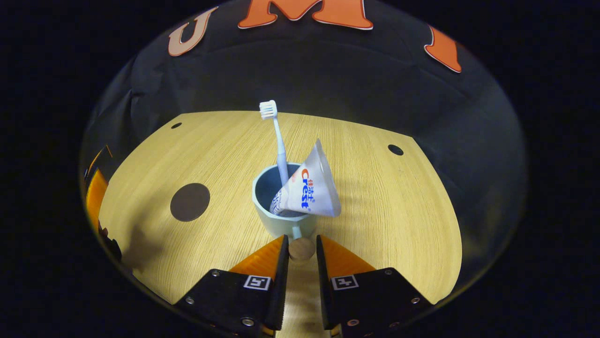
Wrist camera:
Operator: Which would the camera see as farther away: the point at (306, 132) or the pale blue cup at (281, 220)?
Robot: the point at (306, 132)
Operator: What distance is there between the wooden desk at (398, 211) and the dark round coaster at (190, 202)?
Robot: roughly 14.9 inches
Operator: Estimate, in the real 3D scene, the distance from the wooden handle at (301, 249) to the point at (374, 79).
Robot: roughly 19.4 inches
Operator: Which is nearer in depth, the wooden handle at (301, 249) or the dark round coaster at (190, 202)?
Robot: the wooden handle
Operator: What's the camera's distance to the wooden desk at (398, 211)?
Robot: roughly 8.8 inches
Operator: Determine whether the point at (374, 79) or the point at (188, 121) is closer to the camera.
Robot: the point at (374, 79)
